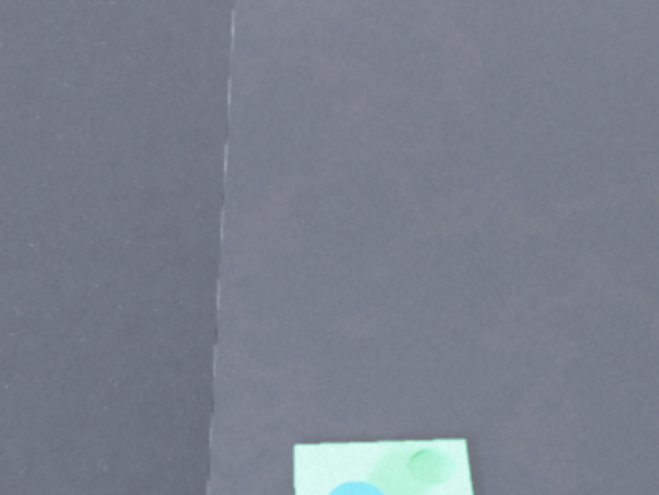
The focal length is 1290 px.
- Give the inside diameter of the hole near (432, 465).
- 2 inches
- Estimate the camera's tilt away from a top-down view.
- 50 degrees
